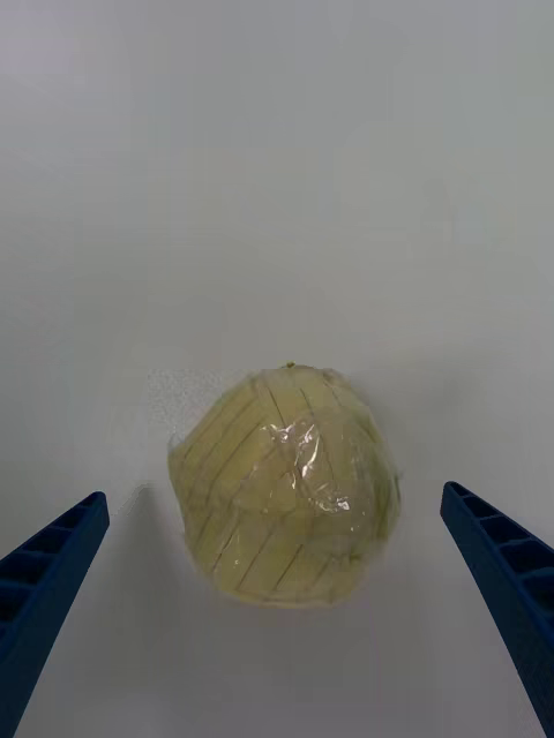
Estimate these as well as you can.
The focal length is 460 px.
- How far does the trash @ (287, 484) sit from pixel (436, 157), in inches?
- 6.5 inches.
- From where this photo was taken, how far away is pixel (478, 60), in inches?
- 8.1 inches.
- What's the camera's distance to pixel (206, 518), in inches?
- 4.6 inches.
- Compute the depth of the trash @ (287, 484) in camera coordinates. (in inches)
- 4.2 inches.
- Give the depth of pixel (521, 257) relative to the camera. (in inches)
- 7.4 inches.
- the depth at pixel (398, 95), in inches?
- 7.9 inches.
- Please give distance of pixel (521, 257) from pixel (206, 518). (in inches)
- 6.5 inches.
- Check whether the distance from the camera to pixel (301, 180) is below 10 inches. Write 1 for yes and 0 for no.
- 1
